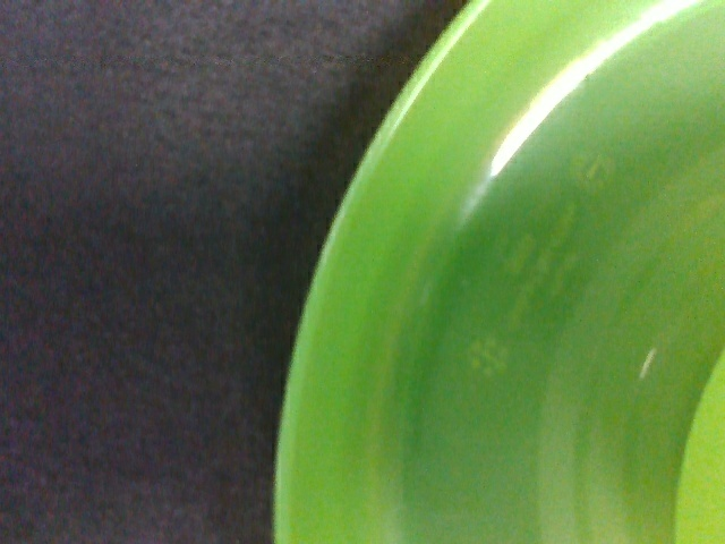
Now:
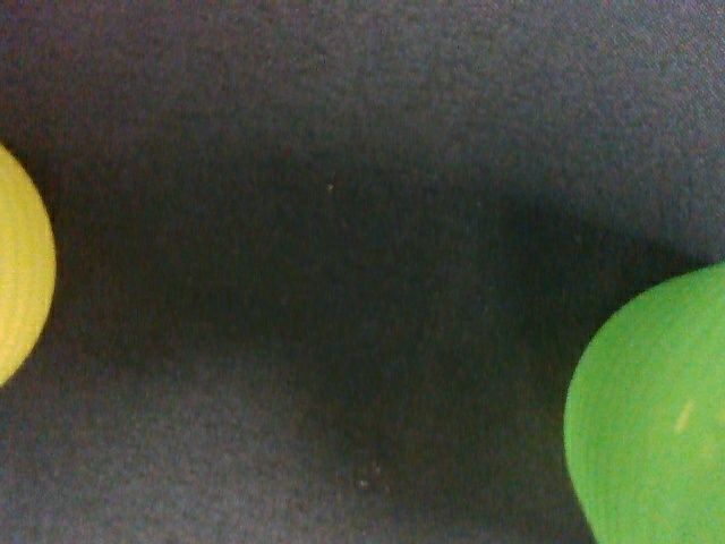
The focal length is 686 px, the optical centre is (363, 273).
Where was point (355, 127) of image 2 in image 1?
out of view
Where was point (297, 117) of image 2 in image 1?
out of view
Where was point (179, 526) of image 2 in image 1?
out of view
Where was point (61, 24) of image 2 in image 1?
out of view
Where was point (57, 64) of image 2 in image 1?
out of view
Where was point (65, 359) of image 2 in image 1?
out of view
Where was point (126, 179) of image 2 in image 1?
out of view
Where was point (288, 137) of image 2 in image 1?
out of view
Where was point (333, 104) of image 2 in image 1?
out of view
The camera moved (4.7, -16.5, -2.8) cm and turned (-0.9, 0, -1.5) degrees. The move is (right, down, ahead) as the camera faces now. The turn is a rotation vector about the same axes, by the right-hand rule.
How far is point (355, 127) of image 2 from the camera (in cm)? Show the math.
Same point in image 1: out of view, so can't triangulate
Depth by eye ~ 13.1 cm
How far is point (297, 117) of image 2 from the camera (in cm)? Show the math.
Same point in image 1: out of view, so can't triangulate
Depth by eye ~ 13.1 cm
